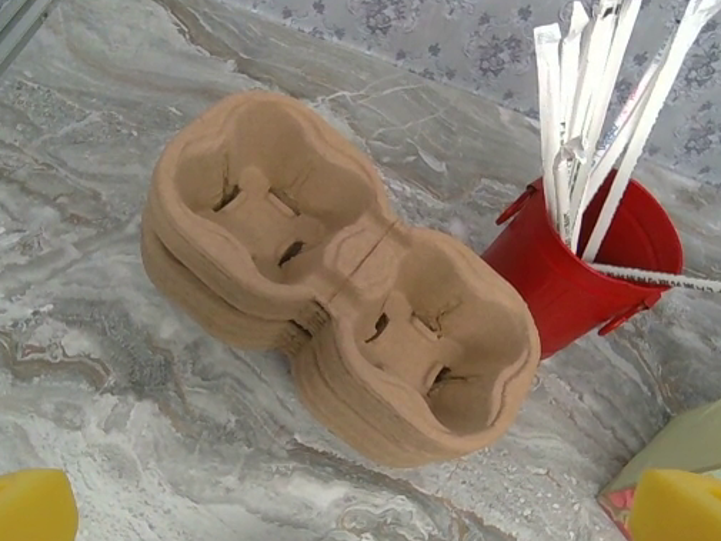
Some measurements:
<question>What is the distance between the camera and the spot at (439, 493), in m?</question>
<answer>Estimated at 0.346 m.</answer>
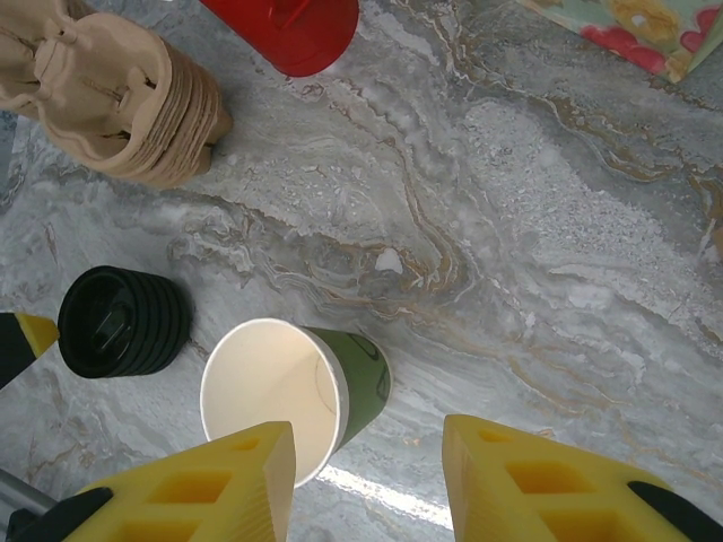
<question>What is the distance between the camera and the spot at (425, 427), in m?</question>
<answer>Estimated at 0.302 m.</answer>
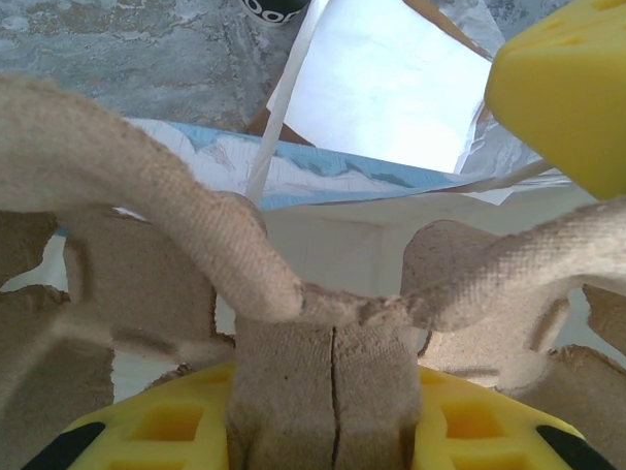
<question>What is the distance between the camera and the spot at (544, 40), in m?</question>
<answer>Estimated at 0.086 m.</answer>
